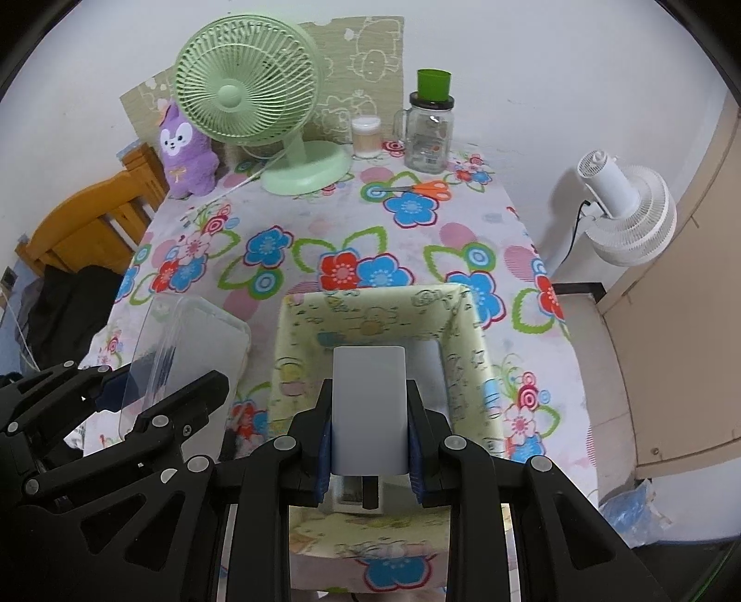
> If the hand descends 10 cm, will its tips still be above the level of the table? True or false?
true
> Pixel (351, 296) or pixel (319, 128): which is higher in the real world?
pixel (351, 296)
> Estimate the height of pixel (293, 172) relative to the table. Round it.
2 cm
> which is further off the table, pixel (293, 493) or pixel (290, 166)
pixel (293, 493)
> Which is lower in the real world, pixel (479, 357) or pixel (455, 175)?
pixel (455, 175)
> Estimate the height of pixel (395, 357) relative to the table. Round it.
19 cm
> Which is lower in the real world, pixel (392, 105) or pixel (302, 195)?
pixel (302, 195)
